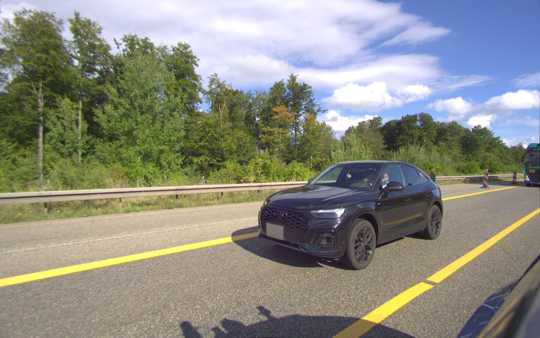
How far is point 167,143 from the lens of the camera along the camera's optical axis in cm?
2118

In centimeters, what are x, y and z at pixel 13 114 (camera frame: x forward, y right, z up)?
(4625, -4189, 811)

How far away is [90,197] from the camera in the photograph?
344 inches

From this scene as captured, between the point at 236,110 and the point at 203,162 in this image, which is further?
the point at 236,110

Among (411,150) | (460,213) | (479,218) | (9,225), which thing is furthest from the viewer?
(411,150)

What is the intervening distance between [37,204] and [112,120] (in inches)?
518

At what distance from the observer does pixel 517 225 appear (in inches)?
284

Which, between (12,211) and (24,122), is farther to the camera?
(24,122)

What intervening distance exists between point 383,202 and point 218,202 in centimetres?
790

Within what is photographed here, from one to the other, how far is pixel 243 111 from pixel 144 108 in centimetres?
5509

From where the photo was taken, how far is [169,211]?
902 centimetres

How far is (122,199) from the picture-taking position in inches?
411

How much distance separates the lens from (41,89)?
44.7 meters

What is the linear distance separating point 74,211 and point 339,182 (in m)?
8.17

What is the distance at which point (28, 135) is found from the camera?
48.3 meters

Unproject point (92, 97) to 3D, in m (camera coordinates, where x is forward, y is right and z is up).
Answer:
(51.73, -32.16, 12.07)

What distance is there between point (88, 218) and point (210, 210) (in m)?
3.44

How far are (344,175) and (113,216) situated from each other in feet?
21.5

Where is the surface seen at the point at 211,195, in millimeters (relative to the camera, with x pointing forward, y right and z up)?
(12472, -2447, -1282)

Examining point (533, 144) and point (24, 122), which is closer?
point (533, 144)

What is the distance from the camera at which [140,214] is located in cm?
848

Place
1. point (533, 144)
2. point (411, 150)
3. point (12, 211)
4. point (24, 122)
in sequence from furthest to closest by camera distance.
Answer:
point (411, 150) > point (24, 122) > point (533, 144) > point (12, 211)

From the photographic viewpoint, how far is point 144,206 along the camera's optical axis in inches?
384
